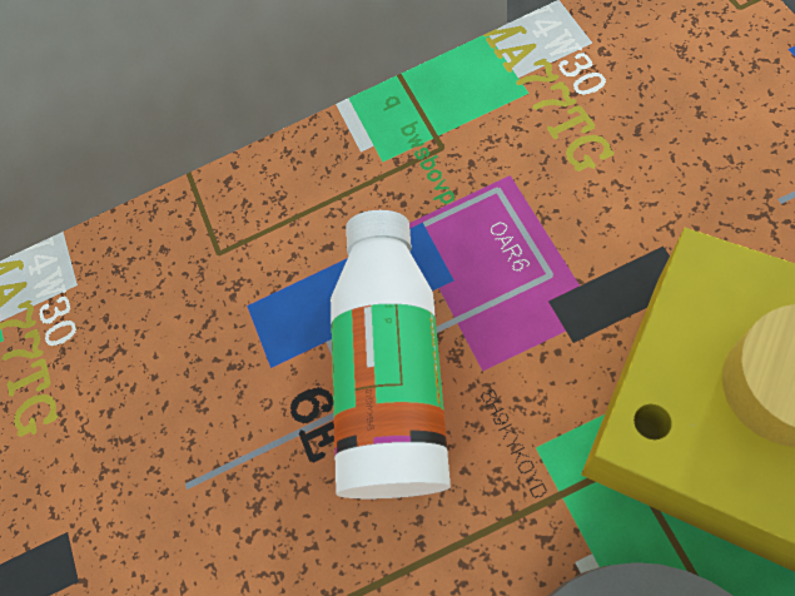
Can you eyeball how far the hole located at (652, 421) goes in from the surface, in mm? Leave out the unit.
24

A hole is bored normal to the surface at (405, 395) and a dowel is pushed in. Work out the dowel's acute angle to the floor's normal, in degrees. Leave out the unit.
25

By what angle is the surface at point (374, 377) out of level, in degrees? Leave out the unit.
4

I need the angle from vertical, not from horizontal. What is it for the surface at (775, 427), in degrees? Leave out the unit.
0

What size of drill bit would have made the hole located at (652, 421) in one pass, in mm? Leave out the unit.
13

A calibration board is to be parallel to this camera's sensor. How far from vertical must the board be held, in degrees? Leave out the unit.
66

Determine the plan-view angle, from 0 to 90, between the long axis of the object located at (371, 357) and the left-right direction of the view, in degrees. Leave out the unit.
86

